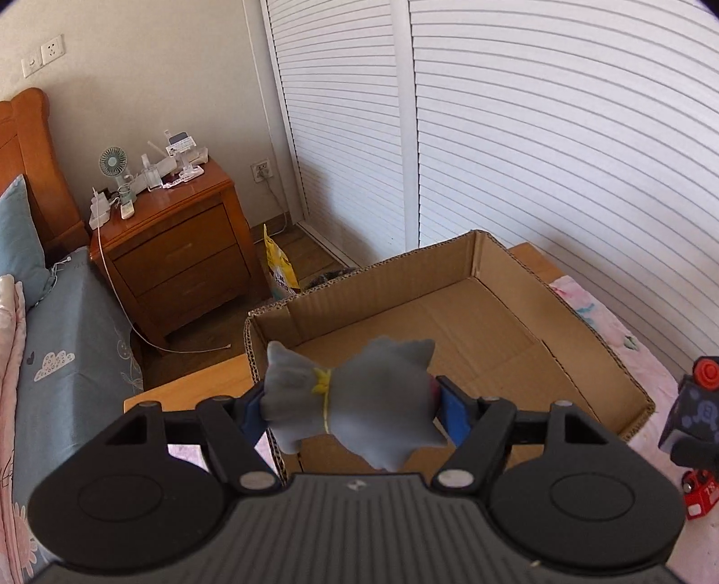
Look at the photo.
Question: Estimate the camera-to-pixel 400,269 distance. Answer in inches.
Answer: 12.6 inches

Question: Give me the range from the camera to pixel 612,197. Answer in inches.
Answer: 13.7 inches

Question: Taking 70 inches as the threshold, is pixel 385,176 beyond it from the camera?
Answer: Nope

